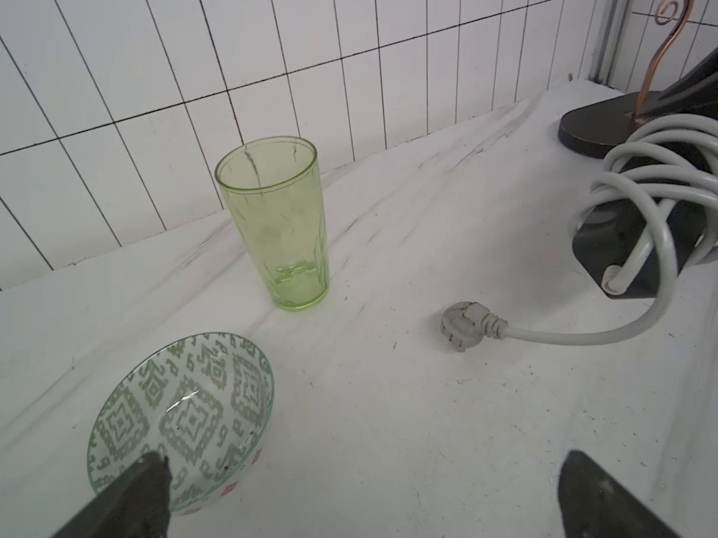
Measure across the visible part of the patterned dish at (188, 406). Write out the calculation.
Physical size ~ 10.6 cm
Edges: (108, 397), (261, 440)
Size in the image = sqrt((261 - 108)**2 + (440 - 397)**2) = 159 px
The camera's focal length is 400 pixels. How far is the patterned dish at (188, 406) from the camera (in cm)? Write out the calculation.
Distance = focal length * physical size / size in the image = 400 * 10.6 / 159 = 26.7 cm
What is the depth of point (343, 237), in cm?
44.0
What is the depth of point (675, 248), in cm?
20.7
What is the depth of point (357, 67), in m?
0.55
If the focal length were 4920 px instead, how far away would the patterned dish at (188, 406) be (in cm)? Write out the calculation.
Distance = focal length * physical size / size in the image = 4920 * 10.6 / 159 = 328.0 cm
